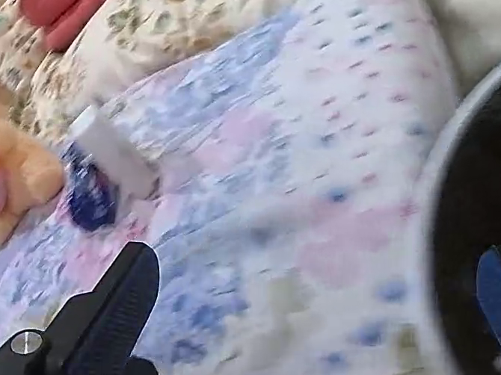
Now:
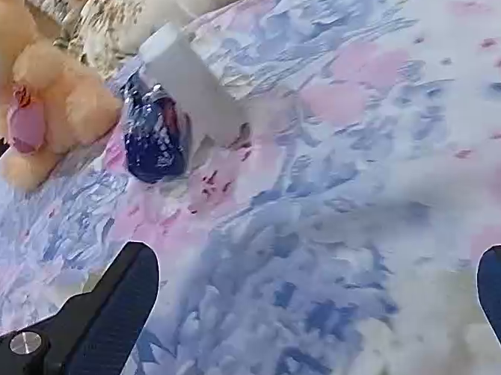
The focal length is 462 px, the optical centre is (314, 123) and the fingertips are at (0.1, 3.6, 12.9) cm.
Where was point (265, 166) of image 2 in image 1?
[170, 211]
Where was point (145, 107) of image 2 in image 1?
[81, 171]
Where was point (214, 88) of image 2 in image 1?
[131, 154]
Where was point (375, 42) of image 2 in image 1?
[251, 107]
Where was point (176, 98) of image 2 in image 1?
[102, 164]
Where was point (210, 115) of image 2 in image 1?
[131, 175]
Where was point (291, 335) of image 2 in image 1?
[182, 331]
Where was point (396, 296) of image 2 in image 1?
[247, 297]
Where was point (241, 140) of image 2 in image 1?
[154, 192]
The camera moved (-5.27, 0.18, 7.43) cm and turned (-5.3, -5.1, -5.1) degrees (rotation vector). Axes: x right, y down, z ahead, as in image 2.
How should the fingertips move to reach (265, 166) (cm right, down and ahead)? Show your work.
Same point in image 1: (170, 211)
Lens distortion: too large to triangulate
Depth ≈ 26.0 cm
Right of the camera = (x − centre x) × depth ÷ focal length = (265 − 314) × 26.0 ÷ 462 = -2.8 cm
Down from the camera = (y − centre y) × depth ÷ focal length = (166 − 123) × 26.0 ÷ 462 = 2.4 cm
From the fingertips = (right, down, depth) − fingertips = (-2.8, 2.4, 26.0) − (0.1, 3.6, 12.9) = (-2.9, -1.2, 13.1) cm
Between the fingers? no
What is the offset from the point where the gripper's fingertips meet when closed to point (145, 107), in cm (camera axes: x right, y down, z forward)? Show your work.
Same point in image 1: (81, 171)
Lens distortion: too large to triangulate
Depth ≈ 30.4 cm
Right of the camera ≈ -11.7 cm
Down from the camera ≈ -1.1 cm
From the fingertips = (right, down, depth) − fingertips = (-11.7, -1.1, 30.4) − (0.1, 3.6, 12.9) = (-11.8, -4.7, 17.5) cm
Between the fingers? no
